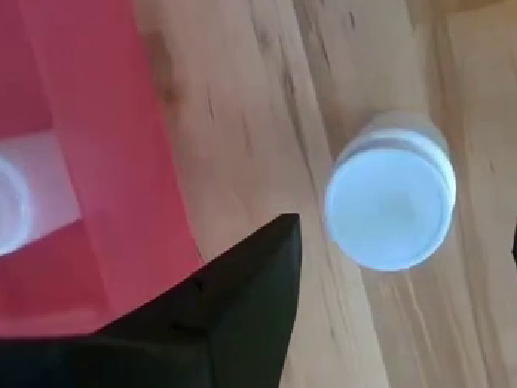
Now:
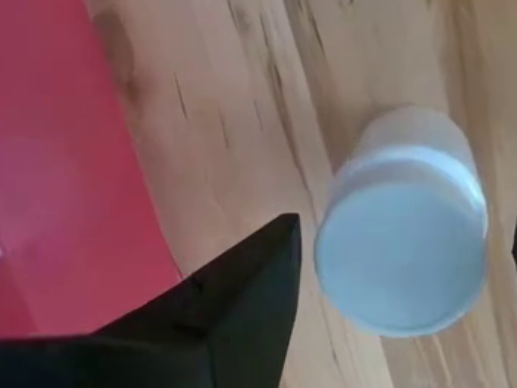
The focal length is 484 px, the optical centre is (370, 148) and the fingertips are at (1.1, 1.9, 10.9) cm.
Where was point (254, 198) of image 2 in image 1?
[267, 187]
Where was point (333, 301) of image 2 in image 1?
[333, 240]
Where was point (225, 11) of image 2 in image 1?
[250, 31]
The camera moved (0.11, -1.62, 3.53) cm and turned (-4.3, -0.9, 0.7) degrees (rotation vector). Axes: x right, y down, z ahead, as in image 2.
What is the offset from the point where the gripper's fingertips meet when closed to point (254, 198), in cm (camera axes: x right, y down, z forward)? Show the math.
Same point in image 1: (267, 187)
Lens distortion: small
With the camera's turn undone = (267, 187) rotated by (4.3, 0.9, -0.7) degrees = (276, 152)
Shift in y = 152 - 198 = -46 px
Pixels from centre = 152 - 148 = 4 px
Depth = (focal length * move down - pixels from centre * move ahead) / shift = (484 * (-1.62) - 4 * 3.53) / (-46) = (-784.08 - 14.12) / (-46) = -798.2 / (-46) = 17.4 cm
Right of the camera = (x - centre x) * depth / focal length = (254 - 370) * 17.4 / 484 = -4.2 cm
Down from the camera = (y - centre y) * depth / focal length = (198 - 148) * 17.4 / 484 = 1.8 cm
Offset = (right, down, depth) - fingertips = (-4.2, 1.8, 17.4) - (1.1, 1.9, 10.9) = (-5.3, -0.1, 6.5) cm
Would closing now pinch that exact spot? no
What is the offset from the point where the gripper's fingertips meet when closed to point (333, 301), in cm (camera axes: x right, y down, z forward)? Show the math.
Same point in image 1: (333, 240)
Lens distortion: small
With the camera's turn undone = (333, 240) rotated by (4.3, 0.9, -0.7) degrees = (342, 203)
Shift in y = 203 - 301 = -98 px
Pixels from centre = 203 - 148 = 55 px
Depth = (focal length * move down - pixels from centre * move ahead) / shift = (484 * (-1.62) - 55 * 3.53) / (-98) = (-784.08 - 194.15) / (-98) = -978.23 / (-98) = 10.0 cm
Right of the camera = (x - centre x) * depth / focal length = (333 - 370) * 10.0 / 484 = -0.8 cm
Down from the camera = (y - centre y) * depth / focal length = (301 - 148) * 10.0 / 484 = 3.2 cm
Offset = (right, down, depth) - fingertips = (-0.8, 3.2, 10.0) - (1.1, 1.9, 10.9) = (-1.9, 1.3, -0.9) cm
Would closing now pinch that exact spot? yes
